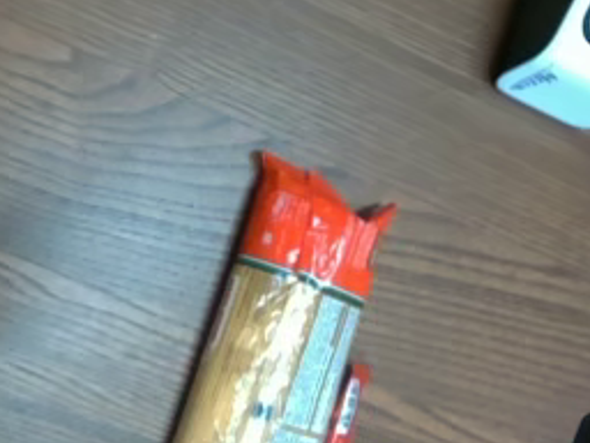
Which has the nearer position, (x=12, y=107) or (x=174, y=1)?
(x=12, y=107)

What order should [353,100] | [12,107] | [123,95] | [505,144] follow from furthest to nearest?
[505,144] > [353,100] > [123,95] > [12,107]

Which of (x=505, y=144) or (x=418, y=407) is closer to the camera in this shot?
(x=418, y=407)

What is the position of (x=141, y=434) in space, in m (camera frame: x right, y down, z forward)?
(-0.088, 0.122, 0.426)

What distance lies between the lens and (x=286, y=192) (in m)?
0.44

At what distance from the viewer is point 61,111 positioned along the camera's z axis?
0.41 meters

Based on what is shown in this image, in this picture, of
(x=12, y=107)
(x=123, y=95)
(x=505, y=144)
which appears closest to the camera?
(x=12, y=107)

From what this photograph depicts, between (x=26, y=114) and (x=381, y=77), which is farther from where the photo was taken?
(x=381, y=77)

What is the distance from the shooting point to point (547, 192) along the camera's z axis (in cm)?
55.1

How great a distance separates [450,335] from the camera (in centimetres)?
51.6

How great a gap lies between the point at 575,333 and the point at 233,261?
256 mm

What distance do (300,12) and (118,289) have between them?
8.14 inches

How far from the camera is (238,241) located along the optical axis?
45.3cm

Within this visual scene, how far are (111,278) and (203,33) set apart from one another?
0.16 metres

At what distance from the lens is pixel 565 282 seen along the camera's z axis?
55.7 centimetres

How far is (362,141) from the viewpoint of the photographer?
491mm

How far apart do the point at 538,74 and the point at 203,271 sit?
0.24 m

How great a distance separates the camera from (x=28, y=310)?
1.309 feet

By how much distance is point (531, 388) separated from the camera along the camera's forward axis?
54.3 centimetres

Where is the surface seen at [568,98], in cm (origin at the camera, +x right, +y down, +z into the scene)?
(17.3, -8.1, 51.9)

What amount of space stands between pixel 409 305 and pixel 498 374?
83mm

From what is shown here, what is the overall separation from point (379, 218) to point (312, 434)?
0.13 metres

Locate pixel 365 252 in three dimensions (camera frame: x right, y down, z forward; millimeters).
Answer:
(38, 18, 448)
